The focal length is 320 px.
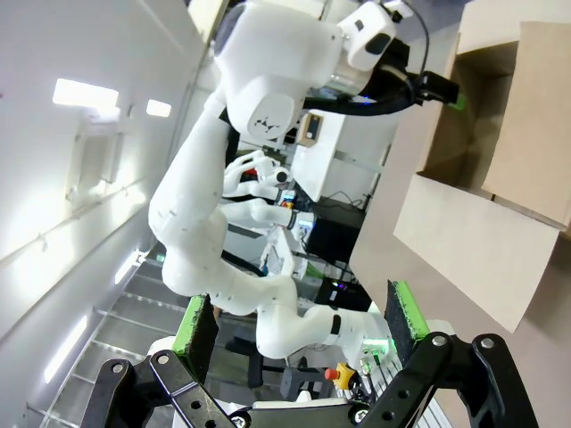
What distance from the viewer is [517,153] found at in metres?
0.328

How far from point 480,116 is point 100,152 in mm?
2673

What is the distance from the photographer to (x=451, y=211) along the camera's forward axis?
1.443ft

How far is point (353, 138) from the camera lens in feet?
11.426

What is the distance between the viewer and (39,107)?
135.4 centimetres

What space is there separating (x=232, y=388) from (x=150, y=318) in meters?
1.237

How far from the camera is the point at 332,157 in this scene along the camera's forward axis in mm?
1672

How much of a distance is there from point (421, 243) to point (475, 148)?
0.230m

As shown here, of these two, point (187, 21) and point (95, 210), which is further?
point (187, 21)

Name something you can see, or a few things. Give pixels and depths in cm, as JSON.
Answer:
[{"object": "box", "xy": [486, 241], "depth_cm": 35.6}]

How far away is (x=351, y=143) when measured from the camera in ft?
11.564

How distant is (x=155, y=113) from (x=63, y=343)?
8.738ft

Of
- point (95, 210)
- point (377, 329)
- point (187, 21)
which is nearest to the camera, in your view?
point (377, 329)

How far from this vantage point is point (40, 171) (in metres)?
1.556

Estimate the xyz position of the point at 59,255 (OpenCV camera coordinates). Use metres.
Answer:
(-1.717, 0.260, 2.034)

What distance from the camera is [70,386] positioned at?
2242 millimetres

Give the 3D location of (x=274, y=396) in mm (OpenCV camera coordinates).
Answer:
(-127, 1894, 3165)

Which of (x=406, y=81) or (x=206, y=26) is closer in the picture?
(x=406, y=81)
